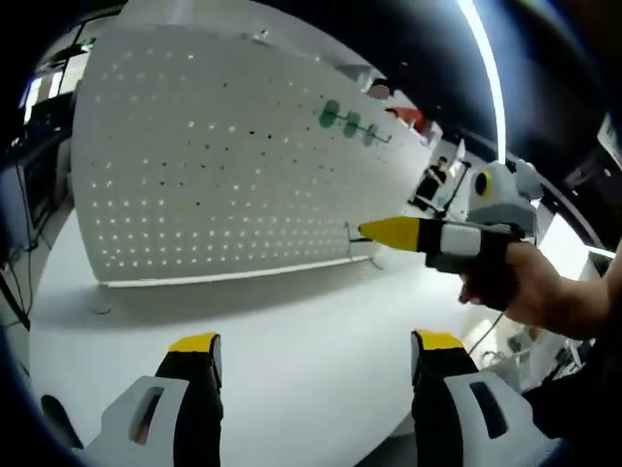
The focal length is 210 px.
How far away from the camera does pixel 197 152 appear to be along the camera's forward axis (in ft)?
0.67

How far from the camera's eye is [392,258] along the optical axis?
691 mm

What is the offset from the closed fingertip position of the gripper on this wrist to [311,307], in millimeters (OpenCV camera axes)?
(-2, 84, 256)

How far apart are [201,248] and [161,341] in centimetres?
15.9

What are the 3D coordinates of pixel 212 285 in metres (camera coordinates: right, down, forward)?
(-0.180, 0.085, 0.330)

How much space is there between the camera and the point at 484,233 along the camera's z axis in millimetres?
116

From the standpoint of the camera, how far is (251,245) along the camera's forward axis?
0.34 meters

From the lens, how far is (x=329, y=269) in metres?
0.51

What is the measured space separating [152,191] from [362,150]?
341mm

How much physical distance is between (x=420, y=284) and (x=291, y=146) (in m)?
0.58

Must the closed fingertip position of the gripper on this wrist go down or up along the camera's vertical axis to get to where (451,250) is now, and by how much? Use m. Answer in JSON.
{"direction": "up", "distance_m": 0.041}

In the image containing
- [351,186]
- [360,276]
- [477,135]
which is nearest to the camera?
[351,186]

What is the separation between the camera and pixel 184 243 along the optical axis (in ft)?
0.87

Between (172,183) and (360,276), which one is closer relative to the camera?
(172,183)

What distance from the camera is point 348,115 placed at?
28.0cm

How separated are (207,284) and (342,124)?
352 mm

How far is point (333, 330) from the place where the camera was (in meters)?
0.35

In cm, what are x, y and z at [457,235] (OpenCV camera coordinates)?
(10.3, -0.1, 12.3)

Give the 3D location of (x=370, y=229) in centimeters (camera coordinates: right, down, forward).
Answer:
(4.5, -0.7, 15.9)

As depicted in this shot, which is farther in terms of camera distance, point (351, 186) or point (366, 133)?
point (351, 186)

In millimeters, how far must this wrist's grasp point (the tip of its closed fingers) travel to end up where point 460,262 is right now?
125

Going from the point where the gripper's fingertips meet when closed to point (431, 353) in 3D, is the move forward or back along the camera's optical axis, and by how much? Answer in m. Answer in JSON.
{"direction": "back", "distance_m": 0.048}

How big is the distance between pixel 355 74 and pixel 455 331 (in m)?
3.08

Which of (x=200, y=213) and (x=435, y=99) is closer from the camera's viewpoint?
(x=200, y=213)

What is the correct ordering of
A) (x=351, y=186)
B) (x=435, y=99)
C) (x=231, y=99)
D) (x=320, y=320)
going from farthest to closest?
1. (x=435, y=99)
2. (x=351, y=186)
3. (x=320, y=320)
4. (x=231, y=99)

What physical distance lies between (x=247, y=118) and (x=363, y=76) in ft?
9.40

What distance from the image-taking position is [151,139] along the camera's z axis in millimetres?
158
